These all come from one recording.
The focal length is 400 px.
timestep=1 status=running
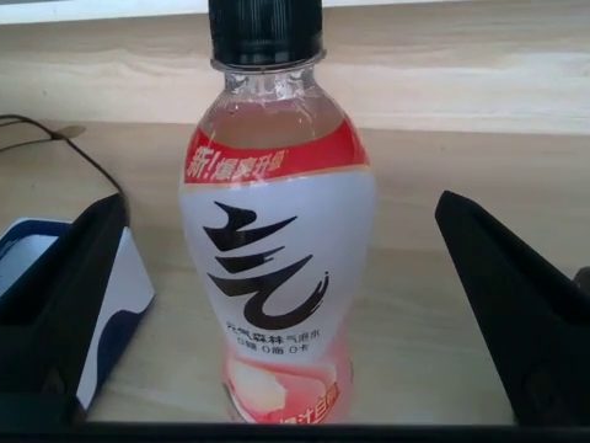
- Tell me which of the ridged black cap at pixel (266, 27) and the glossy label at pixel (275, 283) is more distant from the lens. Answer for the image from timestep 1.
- The glossy label is farther.
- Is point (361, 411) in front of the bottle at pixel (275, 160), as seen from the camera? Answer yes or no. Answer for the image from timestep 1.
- No
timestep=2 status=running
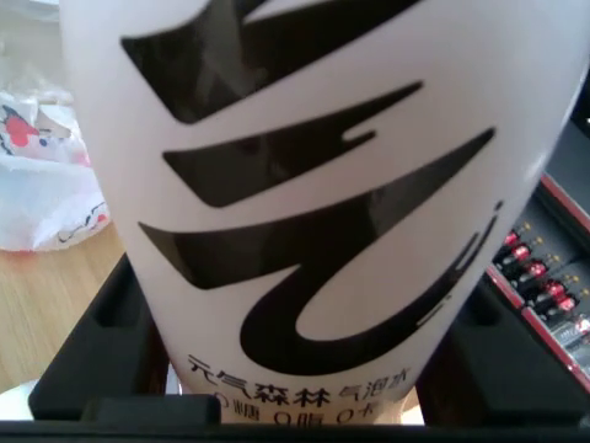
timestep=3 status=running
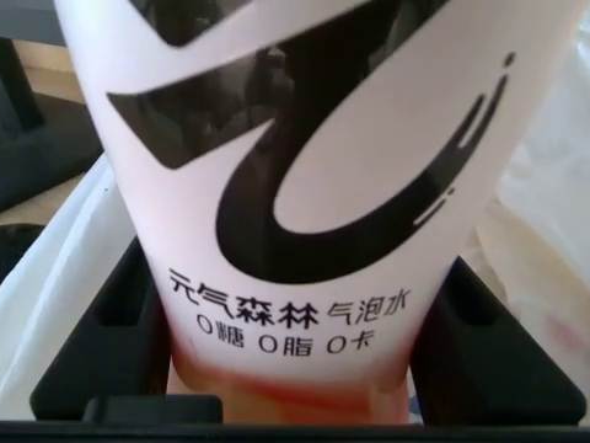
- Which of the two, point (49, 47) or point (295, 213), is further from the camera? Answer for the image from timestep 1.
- The farther one is point (49, 47).
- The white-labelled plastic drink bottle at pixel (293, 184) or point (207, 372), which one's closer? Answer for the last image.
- The white-labelled plastic drink bottle at pixel (293, 184), I think.
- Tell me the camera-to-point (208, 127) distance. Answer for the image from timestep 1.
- 11.6 cm or so.
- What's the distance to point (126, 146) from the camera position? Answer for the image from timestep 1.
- 42.6 cm from the camera.
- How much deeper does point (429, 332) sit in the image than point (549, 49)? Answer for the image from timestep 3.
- The gap is 3.9 cm.
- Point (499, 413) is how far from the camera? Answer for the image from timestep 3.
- Close to 6.8 cm.
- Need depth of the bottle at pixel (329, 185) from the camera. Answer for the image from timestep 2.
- 5.0 cm.
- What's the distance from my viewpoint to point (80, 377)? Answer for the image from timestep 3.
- About 6.6 cm from the camera.
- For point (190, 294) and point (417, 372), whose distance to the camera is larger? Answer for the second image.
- Point (417, 372) is deeper.
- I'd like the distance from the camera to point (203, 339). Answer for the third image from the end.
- Estimated at 24.1 cm.
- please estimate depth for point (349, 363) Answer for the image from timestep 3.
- It's about 7.3 cm away.
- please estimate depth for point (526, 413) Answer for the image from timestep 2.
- Close to 6.8 cm.
